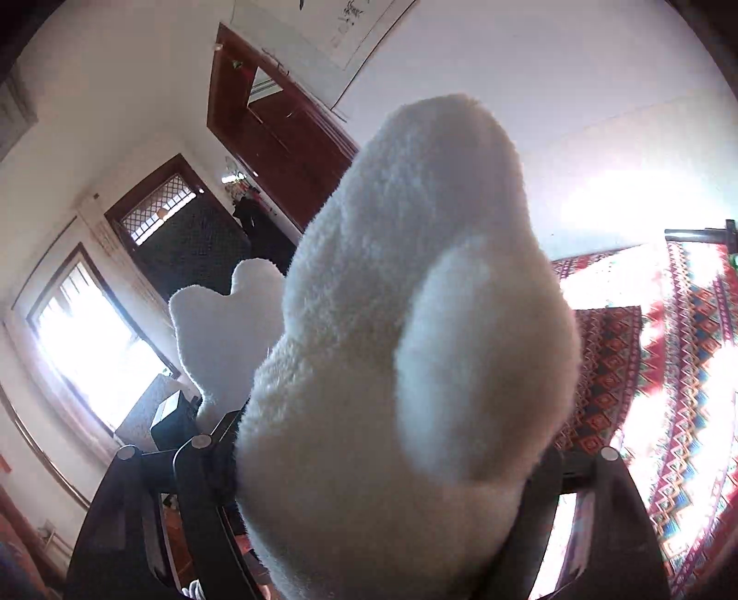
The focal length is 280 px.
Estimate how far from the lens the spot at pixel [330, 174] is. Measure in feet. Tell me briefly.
About 6.4 ft.
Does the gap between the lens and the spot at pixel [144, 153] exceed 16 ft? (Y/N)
N
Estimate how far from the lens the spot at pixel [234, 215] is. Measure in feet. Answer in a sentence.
It's roughly 7.6 ft from the lens.
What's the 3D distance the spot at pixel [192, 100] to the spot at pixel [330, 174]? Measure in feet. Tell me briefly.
Estimated: 5.8 ft.
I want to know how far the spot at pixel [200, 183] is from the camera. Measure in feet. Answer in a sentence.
It's about 7.8 ft away.
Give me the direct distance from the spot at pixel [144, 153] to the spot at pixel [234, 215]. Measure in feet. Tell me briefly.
roughly 4.6 ft
